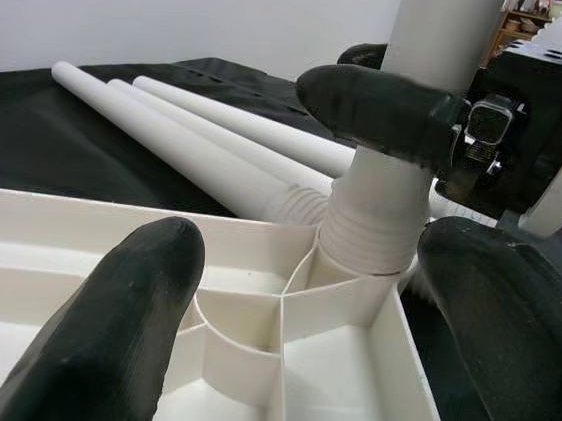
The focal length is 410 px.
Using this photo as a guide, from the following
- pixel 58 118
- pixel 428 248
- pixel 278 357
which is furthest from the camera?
pixel 58 118

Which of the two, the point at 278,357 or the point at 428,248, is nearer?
the point at 428,248

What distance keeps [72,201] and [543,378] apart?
217 mm

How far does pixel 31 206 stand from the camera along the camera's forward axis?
0.21 meters

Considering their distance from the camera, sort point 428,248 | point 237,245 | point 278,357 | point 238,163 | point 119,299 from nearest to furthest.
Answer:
point 119,299
point 428,248
point 278,357
point 237,245
point 238,163

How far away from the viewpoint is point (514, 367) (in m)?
0.07

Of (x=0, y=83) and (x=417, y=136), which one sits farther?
(x=0, y=83)

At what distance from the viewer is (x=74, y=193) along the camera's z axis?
10.78 inches

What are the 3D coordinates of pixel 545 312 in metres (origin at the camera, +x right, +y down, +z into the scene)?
(0.041, 0.016, 0.063)

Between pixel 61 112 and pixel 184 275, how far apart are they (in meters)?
0.39

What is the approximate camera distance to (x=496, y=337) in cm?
7.1

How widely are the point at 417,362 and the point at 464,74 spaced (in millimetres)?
114

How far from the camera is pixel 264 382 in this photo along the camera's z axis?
168 millimetres

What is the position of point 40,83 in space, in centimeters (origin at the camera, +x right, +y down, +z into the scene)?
(-27.8, -14.7, 46.5)

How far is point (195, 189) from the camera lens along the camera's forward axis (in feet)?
1.03

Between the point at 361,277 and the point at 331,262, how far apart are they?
18mm

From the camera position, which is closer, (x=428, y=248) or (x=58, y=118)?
(x=428, y=248)

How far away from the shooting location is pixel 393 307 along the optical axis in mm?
194

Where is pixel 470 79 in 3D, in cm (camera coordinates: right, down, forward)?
(7.0, -4.8, 15.1)

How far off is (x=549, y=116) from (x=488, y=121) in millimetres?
18

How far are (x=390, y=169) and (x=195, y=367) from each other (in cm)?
11.9

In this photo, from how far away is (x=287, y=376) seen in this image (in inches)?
7.03

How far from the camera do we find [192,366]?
171 millimetres
